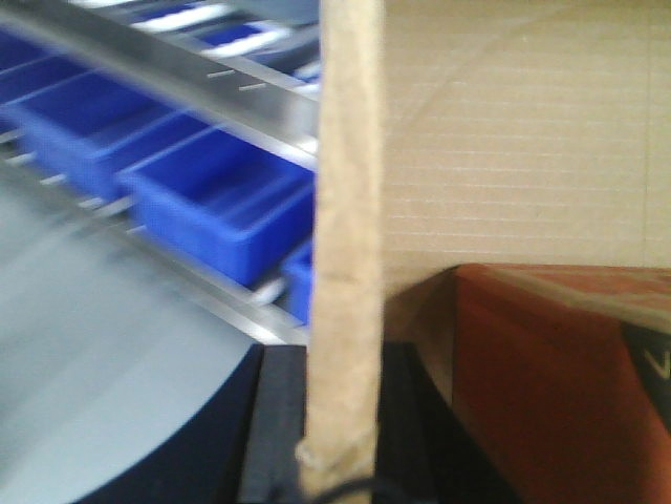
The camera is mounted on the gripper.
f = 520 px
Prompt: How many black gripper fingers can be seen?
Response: Two black gripper fingers can be seen.

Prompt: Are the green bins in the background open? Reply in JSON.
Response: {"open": true, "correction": "The bins are blue, not green."}

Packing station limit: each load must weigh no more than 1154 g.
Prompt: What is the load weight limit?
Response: 1154 g

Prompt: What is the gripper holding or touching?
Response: It appears to be gripping the edge of a brown cardboard box.

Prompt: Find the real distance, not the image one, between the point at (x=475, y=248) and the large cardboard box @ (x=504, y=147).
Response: 52 millimeters

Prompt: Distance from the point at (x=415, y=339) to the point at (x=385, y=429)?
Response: 174 millimeters

